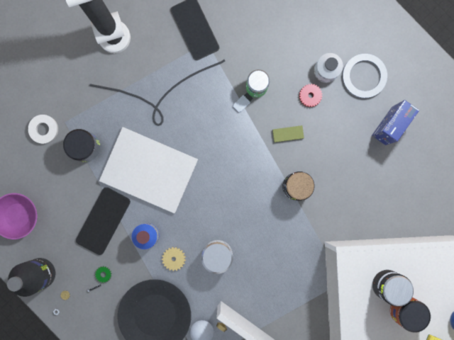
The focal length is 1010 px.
Camera distance of the plate near x=154, y=312?
Answer: 2.45 meters
the camera and the surface at x=362, y=58 more than 1 meter apart? Reply YES or NO.
Answer: YES
How far from the camera would you say the bottle near x=31, y=277 is?
Answer: 2.23 meters
Kindly provide the distance between the gear near x=107, y=274 and the surface at x=362, y=58.
Answer: 0.81 meters
Quick one: depth of the gear near x=107, y=274?
Answer: 2.45 meters
Looking at this photo, what's the depth of the surface at x=396, y=334?
Answer: 2.19 meters
Let me know the depth of the surface at x=42, y=240.
Answer: 2.46 meters
